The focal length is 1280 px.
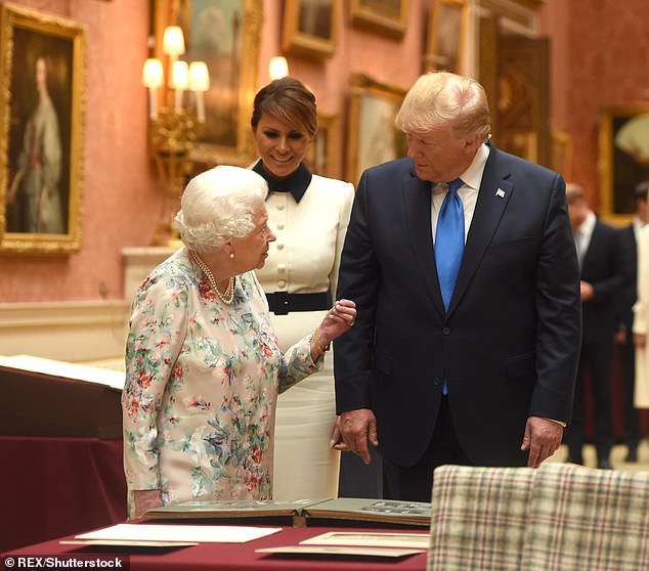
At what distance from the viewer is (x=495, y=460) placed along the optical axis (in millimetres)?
3904

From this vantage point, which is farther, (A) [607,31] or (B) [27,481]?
(A) [607,31]

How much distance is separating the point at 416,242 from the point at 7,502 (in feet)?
6.15

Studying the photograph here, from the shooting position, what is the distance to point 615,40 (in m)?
18.4

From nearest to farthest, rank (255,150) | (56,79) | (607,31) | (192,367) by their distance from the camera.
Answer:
(192,367)
(56,79)
(255,150)
(607,31)

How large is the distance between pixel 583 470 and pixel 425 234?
5.46 feet

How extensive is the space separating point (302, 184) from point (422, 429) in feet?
3.86

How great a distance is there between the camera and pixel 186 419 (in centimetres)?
341

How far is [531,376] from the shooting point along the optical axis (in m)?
3.91

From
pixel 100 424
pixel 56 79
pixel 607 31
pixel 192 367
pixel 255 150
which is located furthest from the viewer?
pixel 607 31

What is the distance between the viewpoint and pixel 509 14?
15922mm

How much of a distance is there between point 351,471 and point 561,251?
1.55 meters

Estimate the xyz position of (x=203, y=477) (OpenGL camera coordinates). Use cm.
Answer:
(-32, -51, -342)

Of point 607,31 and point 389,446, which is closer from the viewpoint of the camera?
point 389,446

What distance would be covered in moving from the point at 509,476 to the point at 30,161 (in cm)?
523

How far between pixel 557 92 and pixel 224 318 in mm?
15548

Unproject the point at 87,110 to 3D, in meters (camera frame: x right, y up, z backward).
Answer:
(-1.41, 1.04, -7.62)

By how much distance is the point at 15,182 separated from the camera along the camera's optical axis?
22.8 feet

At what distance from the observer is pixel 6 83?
675 centimetres

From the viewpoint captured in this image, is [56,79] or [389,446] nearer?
[389,446]

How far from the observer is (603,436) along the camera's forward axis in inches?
412

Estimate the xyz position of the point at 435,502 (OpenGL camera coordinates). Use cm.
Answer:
(20, -40, -235)

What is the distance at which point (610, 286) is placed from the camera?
33.6 feet
